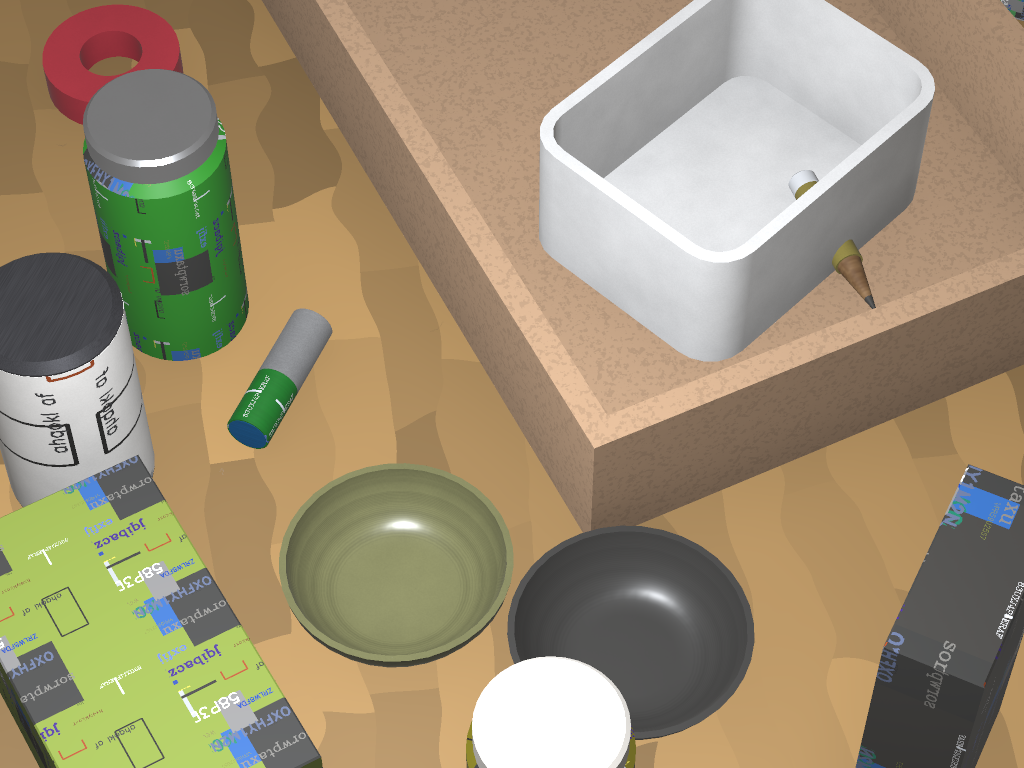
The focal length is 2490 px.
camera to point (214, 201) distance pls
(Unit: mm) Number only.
1100

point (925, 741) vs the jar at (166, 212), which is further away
jar at (166, 212)

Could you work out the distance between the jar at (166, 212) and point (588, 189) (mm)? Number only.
197

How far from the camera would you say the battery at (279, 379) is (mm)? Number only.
1147

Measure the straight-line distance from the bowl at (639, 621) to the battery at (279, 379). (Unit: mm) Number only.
203

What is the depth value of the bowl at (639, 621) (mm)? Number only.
1088

